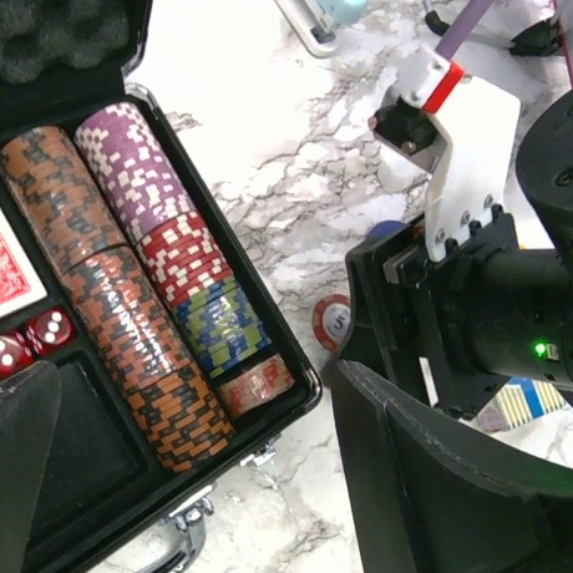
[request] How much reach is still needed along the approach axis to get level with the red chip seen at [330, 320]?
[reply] 5.3 in
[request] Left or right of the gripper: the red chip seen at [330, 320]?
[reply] right
